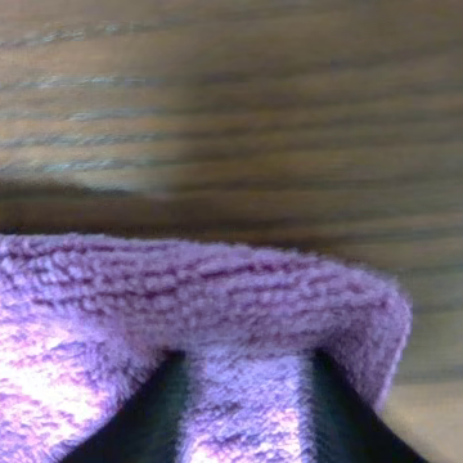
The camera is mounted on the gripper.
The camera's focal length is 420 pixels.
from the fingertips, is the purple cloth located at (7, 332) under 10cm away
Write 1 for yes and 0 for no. 1
